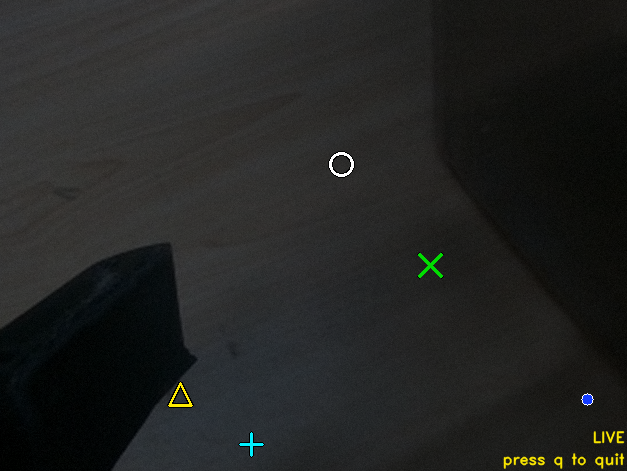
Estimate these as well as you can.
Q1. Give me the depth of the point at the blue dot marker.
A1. about 0.126m

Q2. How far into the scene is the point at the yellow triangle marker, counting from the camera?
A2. about 0.143m

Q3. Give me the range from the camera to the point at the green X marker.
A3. about 0.155m

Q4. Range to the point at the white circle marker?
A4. about 0.182m

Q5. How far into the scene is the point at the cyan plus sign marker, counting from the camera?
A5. about 0.133m

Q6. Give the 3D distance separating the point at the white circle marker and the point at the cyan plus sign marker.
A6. about 0.099m

